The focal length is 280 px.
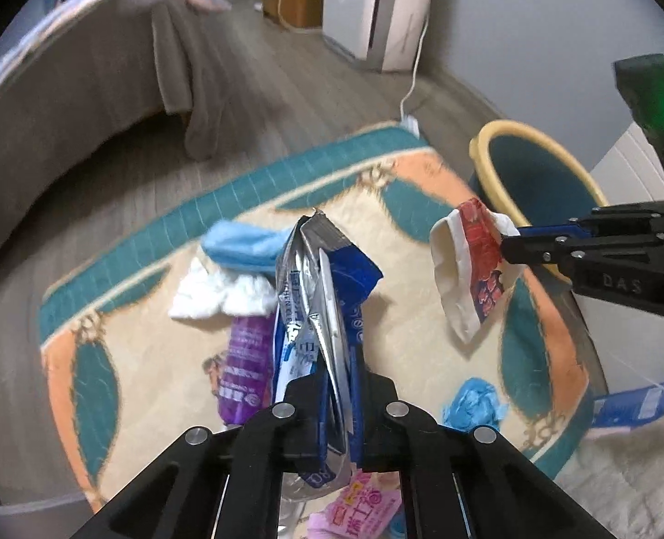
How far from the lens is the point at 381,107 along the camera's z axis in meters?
0.722

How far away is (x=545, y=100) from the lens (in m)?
0.496

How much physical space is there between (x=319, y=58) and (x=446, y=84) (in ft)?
1.583

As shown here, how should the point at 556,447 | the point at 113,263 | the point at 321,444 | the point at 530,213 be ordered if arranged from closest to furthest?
the point at 321,444 < the point at 556,447 < the point at 113,263 < the point at 530,213

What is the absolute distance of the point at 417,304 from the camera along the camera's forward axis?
225 millimetres

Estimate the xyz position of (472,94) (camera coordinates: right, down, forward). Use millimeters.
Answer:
(453, -589, 722)

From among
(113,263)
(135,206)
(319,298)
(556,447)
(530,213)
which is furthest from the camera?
(135,206)

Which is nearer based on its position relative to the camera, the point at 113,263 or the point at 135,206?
the point at 113,263

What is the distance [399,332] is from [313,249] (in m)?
0.124

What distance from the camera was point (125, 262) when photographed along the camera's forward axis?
0.219m

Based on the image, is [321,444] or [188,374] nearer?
[321,444]

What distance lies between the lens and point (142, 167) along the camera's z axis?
1.947 ft

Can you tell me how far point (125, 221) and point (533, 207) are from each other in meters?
0.839

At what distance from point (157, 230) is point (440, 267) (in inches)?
9.65

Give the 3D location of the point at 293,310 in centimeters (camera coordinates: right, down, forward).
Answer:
(-1.7, 1.7, 11.9)

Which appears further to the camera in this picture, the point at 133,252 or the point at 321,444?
the point at 133,252

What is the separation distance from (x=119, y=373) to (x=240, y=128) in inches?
25.92

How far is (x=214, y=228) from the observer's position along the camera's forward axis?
0.645 ft

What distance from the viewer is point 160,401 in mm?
182

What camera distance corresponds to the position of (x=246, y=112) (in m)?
0.688

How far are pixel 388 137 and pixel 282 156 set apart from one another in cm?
37.2

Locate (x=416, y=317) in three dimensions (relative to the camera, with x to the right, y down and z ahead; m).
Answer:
(0.068, 0.038, 0.221)

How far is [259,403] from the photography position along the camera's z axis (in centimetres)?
17.2
